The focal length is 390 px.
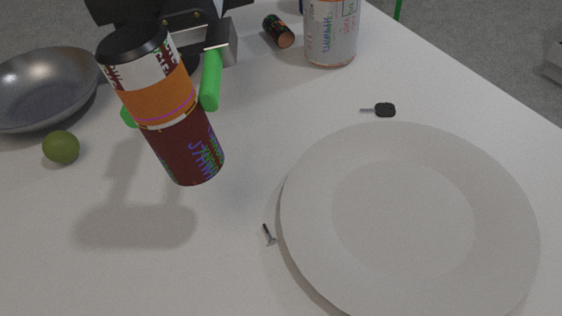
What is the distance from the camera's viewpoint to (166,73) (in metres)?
0.268

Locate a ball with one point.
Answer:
(61, 147)

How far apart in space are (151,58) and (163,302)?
24.3cm

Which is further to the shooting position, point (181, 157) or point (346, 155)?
point (346, 155)

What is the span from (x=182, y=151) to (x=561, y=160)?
0.437 metres

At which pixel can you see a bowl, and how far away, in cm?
(45,87), 61.4 cm

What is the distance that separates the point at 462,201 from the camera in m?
0.425

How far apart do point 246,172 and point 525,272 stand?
309mm

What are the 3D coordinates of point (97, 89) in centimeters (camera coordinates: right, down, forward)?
(-29.0, -10.8, 60.9)

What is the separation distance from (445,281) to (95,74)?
54.6cm

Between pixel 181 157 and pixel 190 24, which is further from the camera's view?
pixel 190 24

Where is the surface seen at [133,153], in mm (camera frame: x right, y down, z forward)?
(-196, -6, 513)

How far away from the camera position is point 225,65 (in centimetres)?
36.1

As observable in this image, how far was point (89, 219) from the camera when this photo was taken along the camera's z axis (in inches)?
17.66

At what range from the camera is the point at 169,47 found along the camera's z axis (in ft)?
0.874

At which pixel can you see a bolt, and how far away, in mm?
(271, 239), 405 mm

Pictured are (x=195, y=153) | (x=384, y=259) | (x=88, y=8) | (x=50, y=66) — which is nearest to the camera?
(x=195, y=153)

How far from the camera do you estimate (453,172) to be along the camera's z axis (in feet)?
1.469

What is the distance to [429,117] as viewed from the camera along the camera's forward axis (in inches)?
20.41

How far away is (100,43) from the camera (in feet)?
0.882

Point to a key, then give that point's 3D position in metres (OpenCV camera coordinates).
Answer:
(382, 110), at (0.139, -0.066, 0.530)
